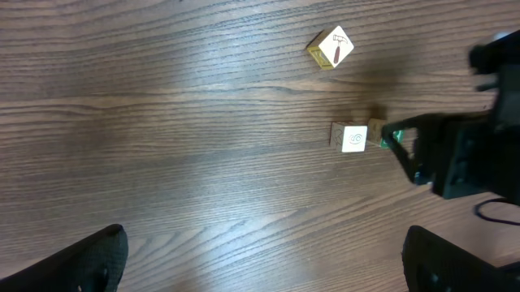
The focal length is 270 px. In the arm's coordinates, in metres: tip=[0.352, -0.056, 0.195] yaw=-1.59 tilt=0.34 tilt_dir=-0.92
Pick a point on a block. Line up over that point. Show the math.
Block: pixel (331, 47)
Spot straight below the gripper: (210, 132)
Offset right in the image: about 0.120 m
Offset up in the image: about 0.089 m
Image right, in the arm's axes = (cos(yaw), sin(yaw)) = (cos(-1.59), sin(-1.59)) = (-0.019, -1.000)
Image up, in the arm's axes = (-sin(yaw), cos(yaw)) = (1.000, -0.019)
Move = offset right * image right + offset up * image up = 0.120 * (-0.019, -1.000) + 0.089 * (1.000, -0.019) = (0.087, -0.122) m
Target = tip + move = (0.352, -0.056) + (0.087, -0.122) = (0.439, -0.178) m
Length of the move = sqrt(0.087^2 + (-0.122)^2) = 0.150 m
Lined up already (within 0.02 m)? 0.150 >= 0.02, so no
